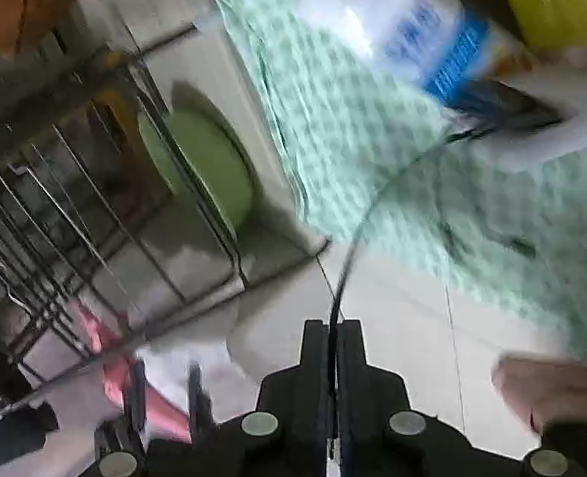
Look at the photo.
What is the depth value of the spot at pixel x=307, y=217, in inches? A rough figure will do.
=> 29 inches
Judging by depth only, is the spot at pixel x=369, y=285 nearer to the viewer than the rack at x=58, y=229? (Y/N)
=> Y
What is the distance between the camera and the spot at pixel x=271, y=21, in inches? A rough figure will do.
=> 19 inches
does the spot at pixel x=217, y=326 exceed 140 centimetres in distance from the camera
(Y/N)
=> N
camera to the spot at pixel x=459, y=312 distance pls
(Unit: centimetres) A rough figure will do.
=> 60 centimetres
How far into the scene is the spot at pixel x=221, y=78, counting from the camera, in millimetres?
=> 730 millimetres
